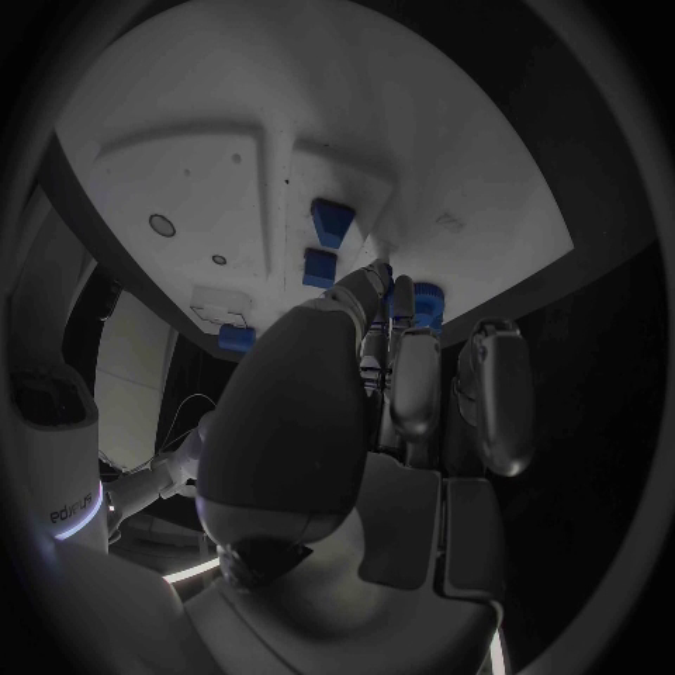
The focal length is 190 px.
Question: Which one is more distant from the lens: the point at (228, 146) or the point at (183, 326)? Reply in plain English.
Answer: I'd go with the point at (183, 326).

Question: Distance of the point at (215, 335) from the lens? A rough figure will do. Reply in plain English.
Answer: Depth: 39 cm.

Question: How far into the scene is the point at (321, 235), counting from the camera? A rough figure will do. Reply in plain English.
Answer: 9 cm or so.

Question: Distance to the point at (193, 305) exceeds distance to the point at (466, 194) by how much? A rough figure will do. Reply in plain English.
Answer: by 10 cm

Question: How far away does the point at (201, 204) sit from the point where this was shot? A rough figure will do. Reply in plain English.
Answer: Approximately 9 cm.

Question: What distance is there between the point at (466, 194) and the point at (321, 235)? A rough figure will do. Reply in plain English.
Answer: It's about 9 cm.

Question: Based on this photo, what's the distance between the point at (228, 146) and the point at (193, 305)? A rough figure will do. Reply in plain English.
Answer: Around 18 cm.

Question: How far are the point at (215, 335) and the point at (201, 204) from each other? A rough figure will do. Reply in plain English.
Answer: About 37 cm apart.

